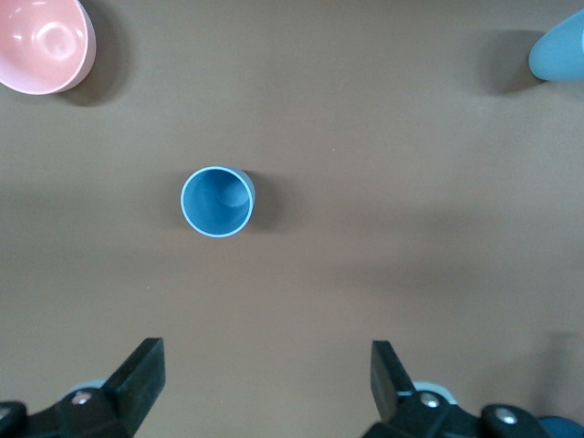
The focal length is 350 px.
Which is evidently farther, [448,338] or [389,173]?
[448,338]

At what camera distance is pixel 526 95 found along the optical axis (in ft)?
1.498

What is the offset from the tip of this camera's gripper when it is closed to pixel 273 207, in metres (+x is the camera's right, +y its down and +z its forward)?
(-0.019, -0.078, 0.331)

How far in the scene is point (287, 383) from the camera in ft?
1.836

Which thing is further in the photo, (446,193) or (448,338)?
(448,338)

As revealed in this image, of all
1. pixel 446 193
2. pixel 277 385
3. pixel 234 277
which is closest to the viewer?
pixel 446 193

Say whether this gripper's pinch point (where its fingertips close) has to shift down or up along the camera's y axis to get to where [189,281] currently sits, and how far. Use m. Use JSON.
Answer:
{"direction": "down", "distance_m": 0.031}

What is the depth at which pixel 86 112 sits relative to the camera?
0.468 metres

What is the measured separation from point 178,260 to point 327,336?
25.0 centimetres

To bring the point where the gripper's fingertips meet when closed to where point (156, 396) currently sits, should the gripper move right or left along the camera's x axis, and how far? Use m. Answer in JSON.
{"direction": "left", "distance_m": 0.046}

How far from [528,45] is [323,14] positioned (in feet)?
0.863

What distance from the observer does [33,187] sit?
19.35 inches

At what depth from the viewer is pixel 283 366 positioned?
55.3 centimetres

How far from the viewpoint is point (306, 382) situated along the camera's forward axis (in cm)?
55.9

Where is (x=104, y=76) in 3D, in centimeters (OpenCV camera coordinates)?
(-24.8, -18.9, 45.7)

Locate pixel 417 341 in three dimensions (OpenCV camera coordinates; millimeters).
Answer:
(189, 186, 540)

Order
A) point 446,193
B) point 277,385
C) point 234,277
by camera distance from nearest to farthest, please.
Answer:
point 446,193, point 234,277, point 277,385

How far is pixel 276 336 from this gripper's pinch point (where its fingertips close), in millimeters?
395

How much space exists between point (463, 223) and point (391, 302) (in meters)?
0.154

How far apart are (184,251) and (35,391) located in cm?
35.7

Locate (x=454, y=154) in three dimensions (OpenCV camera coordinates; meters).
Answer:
(0.217, -0.089, 0.475)

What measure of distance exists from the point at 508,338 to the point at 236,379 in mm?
427

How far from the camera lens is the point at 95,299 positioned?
0.530m

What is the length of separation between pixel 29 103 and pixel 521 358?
801 mm

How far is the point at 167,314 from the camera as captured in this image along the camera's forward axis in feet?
1.752

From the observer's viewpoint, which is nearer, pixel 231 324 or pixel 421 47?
pixel 421 47

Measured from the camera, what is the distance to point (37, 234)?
50.7cm
